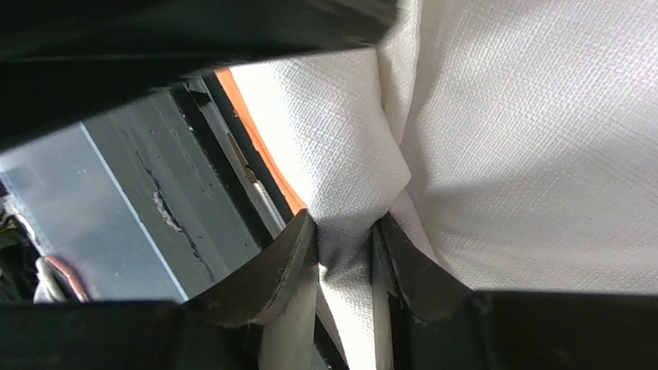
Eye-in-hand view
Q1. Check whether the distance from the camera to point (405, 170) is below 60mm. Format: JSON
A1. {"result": false}

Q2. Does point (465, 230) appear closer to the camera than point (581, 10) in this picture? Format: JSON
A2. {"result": false}

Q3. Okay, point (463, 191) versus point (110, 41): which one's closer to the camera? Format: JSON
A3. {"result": "point (110, 41)"}

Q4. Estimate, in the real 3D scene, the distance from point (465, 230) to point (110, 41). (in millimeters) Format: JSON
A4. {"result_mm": 111}

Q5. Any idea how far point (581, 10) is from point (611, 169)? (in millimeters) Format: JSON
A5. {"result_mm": 37}

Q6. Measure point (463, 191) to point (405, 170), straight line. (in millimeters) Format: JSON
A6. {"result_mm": 19}

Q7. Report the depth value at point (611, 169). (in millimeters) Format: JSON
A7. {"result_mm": 101}

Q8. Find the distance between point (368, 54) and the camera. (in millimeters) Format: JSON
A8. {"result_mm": 120}

